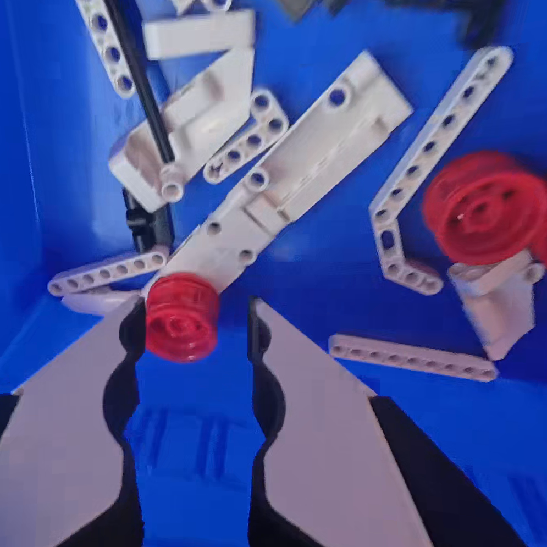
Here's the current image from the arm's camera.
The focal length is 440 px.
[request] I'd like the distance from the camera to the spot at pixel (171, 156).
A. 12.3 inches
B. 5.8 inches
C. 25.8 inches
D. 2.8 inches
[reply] B
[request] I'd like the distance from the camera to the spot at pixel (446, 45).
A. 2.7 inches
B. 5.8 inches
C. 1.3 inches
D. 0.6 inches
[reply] B
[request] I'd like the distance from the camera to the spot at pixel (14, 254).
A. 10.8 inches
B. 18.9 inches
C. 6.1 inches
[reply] C
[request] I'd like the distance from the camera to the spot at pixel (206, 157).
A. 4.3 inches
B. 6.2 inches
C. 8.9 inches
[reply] B
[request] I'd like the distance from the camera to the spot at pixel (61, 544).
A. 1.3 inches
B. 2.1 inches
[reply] B
